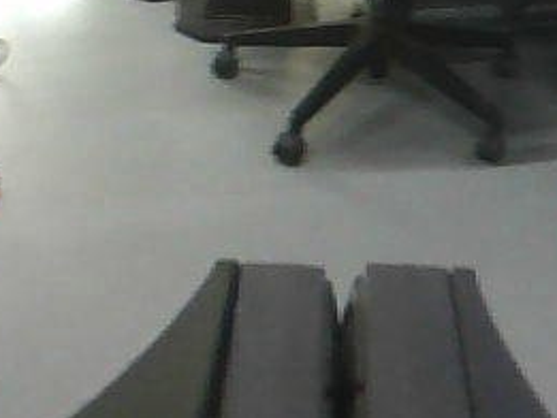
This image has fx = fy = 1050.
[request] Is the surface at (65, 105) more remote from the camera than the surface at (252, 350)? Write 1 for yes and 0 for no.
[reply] 1
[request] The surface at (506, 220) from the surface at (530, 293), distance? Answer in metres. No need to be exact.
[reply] I get 0.2 m.
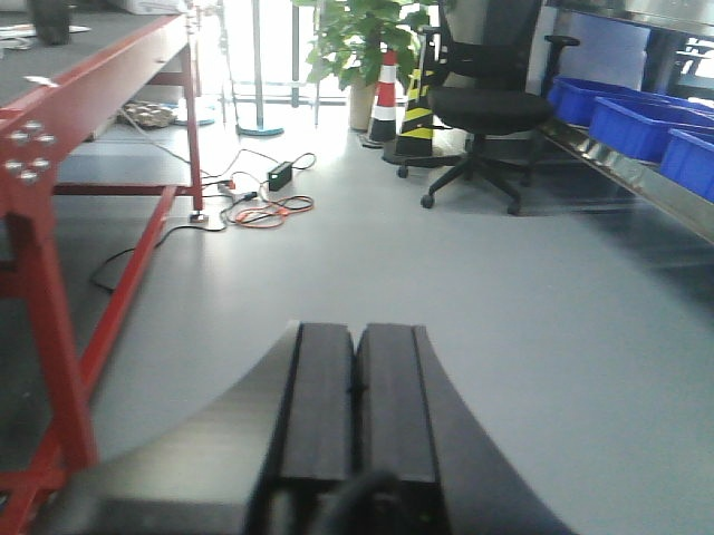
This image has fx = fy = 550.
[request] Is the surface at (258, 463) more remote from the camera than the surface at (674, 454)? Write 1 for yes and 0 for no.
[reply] 0
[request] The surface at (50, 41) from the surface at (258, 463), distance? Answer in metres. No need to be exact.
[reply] I get 1.2 m.
